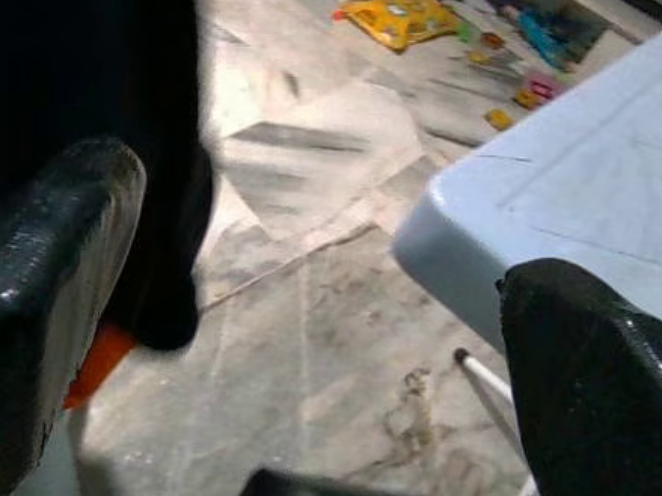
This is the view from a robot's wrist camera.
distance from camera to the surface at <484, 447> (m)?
1.054
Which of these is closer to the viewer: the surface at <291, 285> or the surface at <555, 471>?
surface at <555, 471>
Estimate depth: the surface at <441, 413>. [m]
1.065
